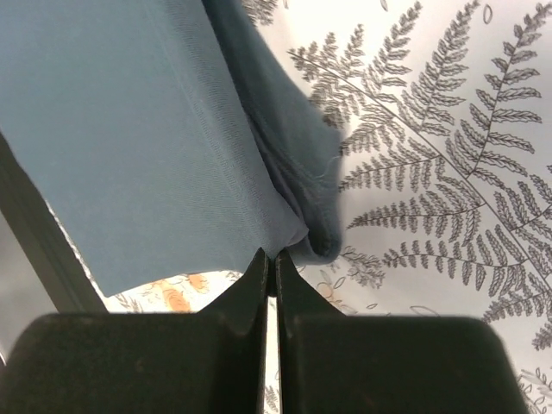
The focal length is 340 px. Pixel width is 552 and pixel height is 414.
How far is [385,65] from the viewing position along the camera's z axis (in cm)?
12.9

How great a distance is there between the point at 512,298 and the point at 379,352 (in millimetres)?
129

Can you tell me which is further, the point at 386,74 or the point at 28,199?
the point at 28,199

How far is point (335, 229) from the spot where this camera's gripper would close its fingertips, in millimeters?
34

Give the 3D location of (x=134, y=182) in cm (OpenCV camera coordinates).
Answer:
(-8.7, -1.7, 20.8)

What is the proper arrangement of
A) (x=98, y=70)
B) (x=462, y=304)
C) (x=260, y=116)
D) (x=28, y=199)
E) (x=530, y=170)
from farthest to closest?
1. (x=28, y=199)
2. (x=98, y=70)
3. (x=260, y=116)
4. (x=462, y=304)
5. (x=530, y=170)

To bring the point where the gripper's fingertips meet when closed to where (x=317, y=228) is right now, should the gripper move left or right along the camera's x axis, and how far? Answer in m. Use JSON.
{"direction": "right", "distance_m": 0.021}

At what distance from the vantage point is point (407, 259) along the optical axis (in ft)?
0.485

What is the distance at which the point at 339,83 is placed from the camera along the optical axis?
14.1 centimetres

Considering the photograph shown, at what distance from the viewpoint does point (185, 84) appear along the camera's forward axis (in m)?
0.147

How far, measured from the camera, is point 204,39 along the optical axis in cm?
14.2

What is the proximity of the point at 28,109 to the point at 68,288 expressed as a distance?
220 mm

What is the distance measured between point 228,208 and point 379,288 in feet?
0.272

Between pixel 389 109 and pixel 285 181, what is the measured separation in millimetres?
56

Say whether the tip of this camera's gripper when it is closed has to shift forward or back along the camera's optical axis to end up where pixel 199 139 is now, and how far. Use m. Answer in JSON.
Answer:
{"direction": "forward", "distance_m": 0.021}

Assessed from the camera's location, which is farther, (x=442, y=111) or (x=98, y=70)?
(x=98, y=70)

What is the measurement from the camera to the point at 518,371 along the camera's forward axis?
13.6cm

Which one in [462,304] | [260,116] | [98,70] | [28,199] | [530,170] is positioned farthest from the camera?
[28,199]

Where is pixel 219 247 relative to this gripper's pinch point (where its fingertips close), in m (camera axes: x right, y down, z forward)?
(-0.030, 0.001, 0.039)

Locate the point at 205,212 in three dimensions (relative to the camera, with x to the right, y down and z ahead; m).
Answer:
(-0.038, 0.001, 0.184)

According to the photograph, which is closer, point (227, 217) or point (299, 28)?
point (299, 28)

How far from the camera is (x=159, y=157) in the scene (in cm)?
19.0

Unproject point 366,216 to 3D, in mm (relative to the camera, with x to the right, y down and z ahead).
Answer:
(40, 2, 152)

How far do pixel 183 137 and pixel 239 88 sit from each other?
0.039 meters

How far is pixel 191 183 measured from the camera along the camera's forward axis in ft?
0.601

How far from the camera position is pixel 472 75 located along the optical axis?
115mm

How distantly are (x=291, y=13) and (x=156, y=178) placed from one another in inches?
4.50
